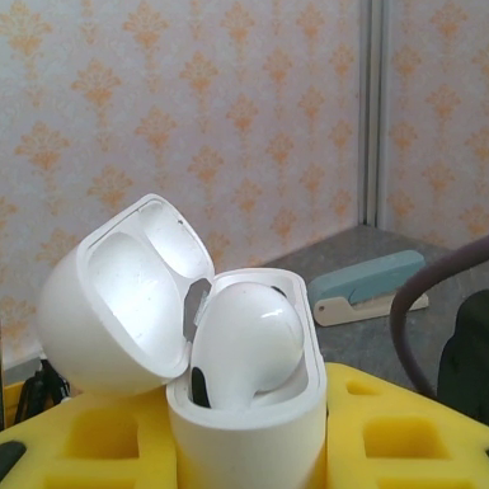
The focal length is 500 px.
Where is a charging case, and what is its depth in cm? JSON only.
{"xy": [272, 457], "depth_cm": 5.8}
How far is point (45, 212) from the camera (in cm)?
56.8
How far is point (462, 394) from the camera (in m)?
0.166
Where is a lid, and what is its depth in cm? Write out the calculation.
Position in the image: (128, 281)
Endpoints: (83, 240), (178, 375)
Size in the image = sqrt((178 - 83)**2 + (375 - 240)**2) = 165 px
Physical size ~ 2.1 cm
Distance = focal length * physical size / size in the image = 500 * 2.1 / 165 = 6.4 cm
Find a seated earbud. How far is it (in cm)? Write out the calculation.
Position in the image: (249, 338)
Endpoints: (193, 344), (303, 349)
Size in the image = sqrt((303 - 193)**2 + (349 - 344)**2) = 110 px
Physical size ~ 1.5 cm
Distance = focal length * physical size / size in the image = 500 * 1.5 / 110 = 6.8 cm
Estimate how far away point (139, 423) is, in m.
0.066
